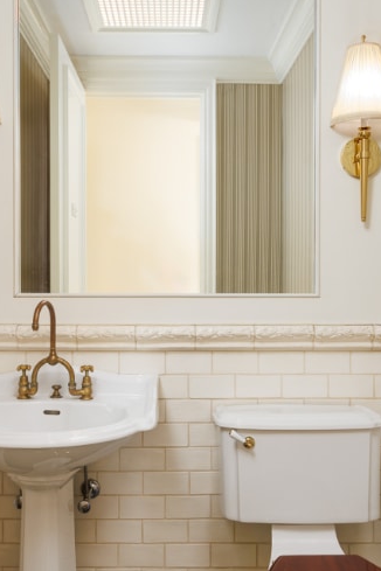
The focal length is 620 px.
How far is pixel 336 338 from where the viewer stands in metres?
1.93

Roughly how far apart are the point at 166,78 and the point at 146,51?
0.10 metres

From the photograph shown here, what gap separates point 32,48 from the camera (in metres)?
1.91

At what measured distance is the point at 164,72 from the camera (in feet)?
6.28

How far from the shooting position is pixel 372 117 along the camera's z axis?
71.6 inches

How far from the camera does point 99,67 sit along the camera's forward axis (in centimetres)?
191

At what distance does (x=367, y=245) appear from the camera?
1.94m

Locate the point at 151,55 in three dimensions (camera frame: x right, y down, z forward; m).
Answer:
(-0.12, -0.71, 1.91)

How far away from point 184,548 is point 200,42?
1572mm

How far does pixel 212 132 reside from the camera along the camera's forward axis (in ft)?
6.28

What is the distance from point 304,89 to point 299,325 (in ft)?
2.40

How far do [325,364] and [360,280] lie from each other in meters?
0.28

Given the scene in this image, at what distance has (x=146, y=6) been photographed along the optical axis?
6.26 ft

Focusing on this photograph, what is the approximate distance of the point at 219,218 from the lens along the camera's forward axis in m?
1.93

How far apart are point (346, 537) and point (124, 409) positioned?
850mm

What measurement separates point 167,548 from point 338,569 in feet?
2.19

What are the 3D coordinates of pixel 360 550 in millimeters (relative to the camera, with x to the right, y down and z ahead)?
(533, 833, 1946)

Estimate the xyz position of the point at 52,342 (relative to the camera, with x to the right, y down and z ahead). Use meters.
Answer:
(-0.39, 0.16, 1.75)
